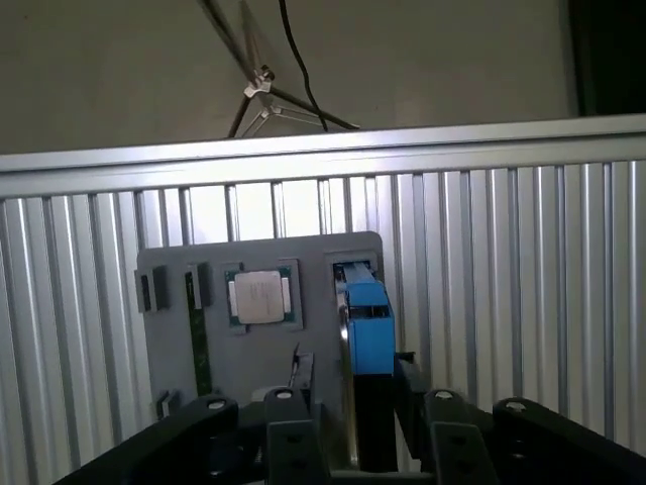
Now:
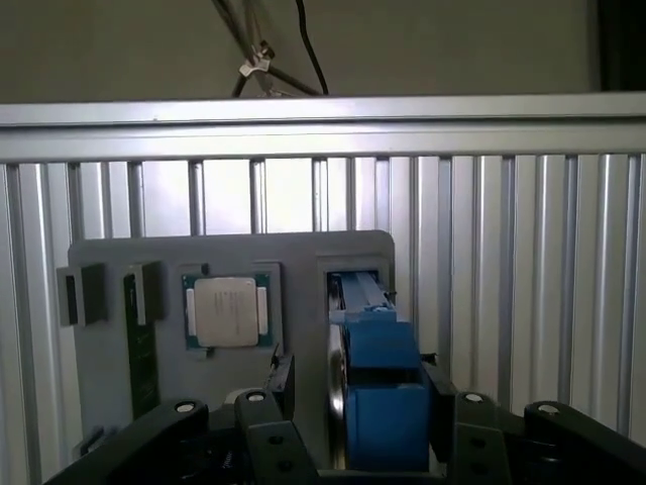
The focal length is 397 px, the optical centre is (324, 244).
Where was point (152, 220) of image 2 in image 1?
[198, 231]
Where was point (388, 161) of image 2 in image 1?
[374, 178]
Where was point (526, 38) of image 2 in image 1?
[505, 45]
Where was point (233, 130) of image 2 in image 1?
[257, 161]
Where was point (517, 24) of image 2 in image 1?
[496, 32]
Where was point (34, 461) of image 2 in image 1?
[117, 418]
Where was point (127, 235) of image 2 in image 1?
[180, 243]
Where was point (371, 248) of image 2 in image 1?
[365, 244]
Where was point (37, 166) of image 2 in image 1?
[111, 194]
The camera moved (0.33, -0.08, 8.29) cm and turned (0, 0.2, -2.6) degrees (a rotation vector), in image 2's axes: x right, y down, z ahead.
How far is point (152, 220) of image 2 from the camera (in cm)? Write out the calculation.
Same point in image 1: (198, 231)
Lens distortion: small
Without the rotation = (198, 231) rotated by (0, -0.2, 2.6) degrees = (197, 225)
Shift in x = 197 - 152 = 45 px
Pixels from centre = 197 - 324 = -127 px
Depth = (focal length * move right - pixels from centre * move ahead) / shift = (397 * 0.33 - (-127) * 8.29) / 45 = (131.01 - (-1052.83)) / 45 = 1183.84 / 45 = 26.3 cm
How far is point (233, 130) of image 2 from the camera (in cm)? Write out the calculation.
Same point in image 1: (257, 161)
Lens distortion: small
Without the rotation = (257, 161) rotated by (0, -0.2, 2.6) degrees = (259, 158)
Shift in y = 158 - 130 = 28 px
Pixels from centre = 158 - 244 = -86 px
Depth = (focal length * move down - pixels from centre * move ahead) / shift = (397 * (-0.08) - (-86) * 8.29) / 28 = (-31.76 - (-712.94)) / 28 = 681.18 / 28 = 24.3 cm
